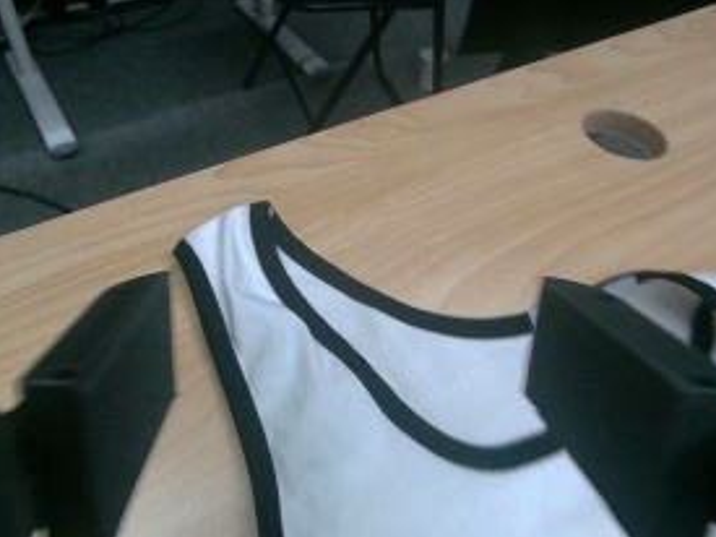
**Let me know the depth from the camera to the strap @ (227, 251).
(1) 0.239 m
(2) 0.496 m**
(1) 0.239 m

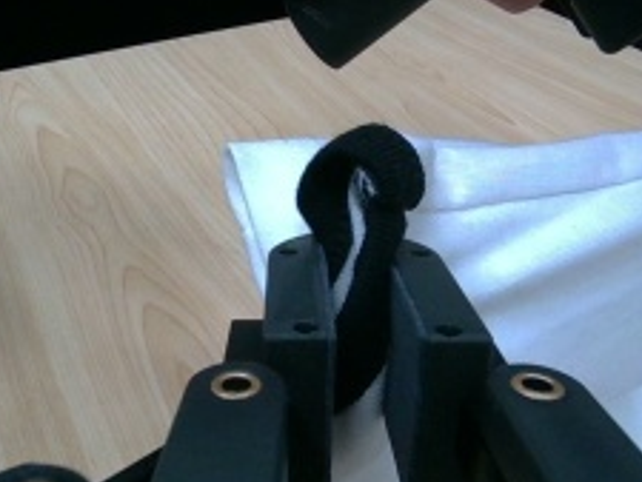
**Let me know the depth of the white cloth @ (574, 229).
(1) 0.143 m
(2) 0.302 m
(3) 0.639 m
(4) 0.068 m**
(1) 0.143 m

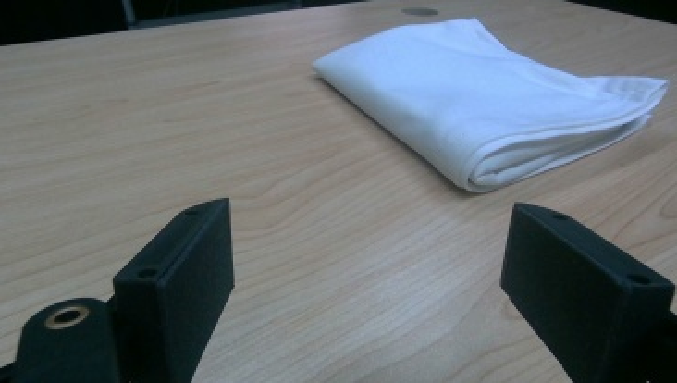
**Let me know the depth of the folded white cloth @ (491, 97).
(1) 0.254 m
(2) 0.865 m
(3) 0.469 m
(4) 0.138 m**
(1) 0.254 m

